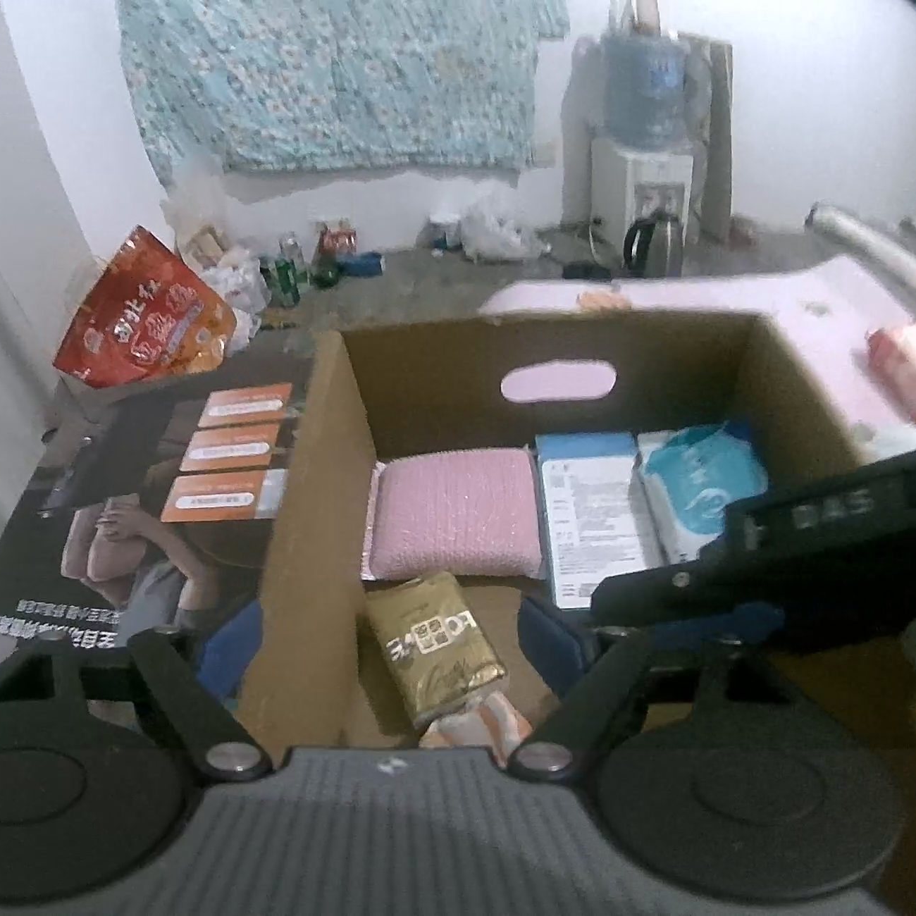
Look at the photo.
Question: To make 'the gold packet at (x=441, y=659) is ___ the camera than the dark printed poster' true, which would you put in the blank, farther from or closer to?
Answer: closer to

Question: Suppose a person claims the dark printed poster is closer to the lens than the gold packet at (x=441, y=659). Is that person wrong or right?
Answer: wrong

Question: To switch this shot from landscape to portrait, suppose you rotate it a quarter turn to the right, clockwise. Would the dark printed poster then sit above or below the gold packet at (x=441, y=659)?
Answer: above

Question: Sweeping your eyes left to right across the picture, which one do you see second, the dark printed poster or the gold packet at (x=441, y=659)?
Answer: the gold packet

